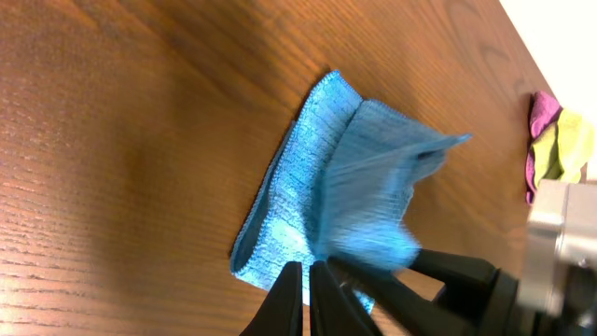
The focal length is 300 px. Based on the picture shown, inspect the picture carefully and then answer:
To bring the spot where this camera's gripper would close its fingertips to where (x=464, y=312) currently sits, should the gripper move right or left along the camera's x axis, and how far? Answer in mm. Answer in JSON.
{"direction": "right", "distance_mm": 85}

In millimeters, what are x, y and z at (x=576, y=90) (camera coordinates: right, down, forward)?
(600, -172, 653)

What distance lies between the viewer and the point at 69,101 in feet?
0.49

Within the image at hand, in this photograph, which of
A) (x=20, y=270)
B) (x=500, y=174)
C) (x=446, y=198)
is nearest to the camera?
(x=20, y=270)

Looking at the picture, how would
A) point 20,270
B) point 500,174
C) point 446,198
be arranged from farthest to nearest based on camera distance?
1. point 500,174
2. point 446,198
3. point 20,270

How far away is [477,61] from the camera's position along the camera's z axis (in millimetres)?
422

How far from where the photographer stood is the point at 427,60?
34.6 centimetres

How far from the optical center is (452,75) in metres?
0.38

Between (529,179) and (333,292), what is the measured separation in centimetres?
62.1

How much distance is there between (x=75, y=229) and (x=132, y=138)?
54 millimetres

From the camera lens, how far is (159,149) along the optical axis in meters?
0.18

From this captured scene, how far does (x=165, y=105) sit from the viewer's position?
0.583 ft

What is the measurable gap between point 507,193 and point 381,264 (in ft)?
1.44

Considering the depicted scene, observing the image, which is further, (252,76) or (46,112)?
(252,76)

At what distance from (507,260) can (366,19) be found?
46.2 cm

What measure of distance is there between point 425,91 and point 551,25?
0.38 m

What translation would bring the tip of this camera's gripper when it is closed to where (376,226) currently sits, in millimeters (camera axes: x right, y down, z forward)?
(46, 0, 84)

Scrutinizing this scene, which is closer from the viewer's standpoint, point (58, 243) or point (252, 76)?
point (58, 243)

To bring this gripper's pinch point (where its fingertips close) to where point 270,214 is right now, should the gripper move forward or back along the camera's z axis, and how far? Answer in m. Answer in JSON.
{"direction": "forward", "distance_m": 0.114}

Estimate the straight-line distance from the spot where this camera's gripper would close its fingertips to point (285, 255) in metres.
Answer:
0.12

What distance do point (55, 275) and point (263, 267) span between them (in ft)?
0.37

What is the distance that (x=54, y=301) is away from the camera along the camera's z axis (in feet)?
0.49

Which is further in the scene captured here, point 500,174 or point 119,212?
point 500,174

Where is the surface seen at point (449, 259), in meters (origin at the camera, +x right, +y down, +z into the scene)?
(0.080, 0.049, 0.162)

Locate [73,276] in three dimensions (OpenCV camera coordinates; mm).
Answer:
(-116, 55, 153)

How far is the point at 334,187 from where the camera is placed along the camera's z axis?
219 mm

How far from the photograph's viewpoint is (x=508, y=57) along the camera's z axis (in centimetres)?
49.2
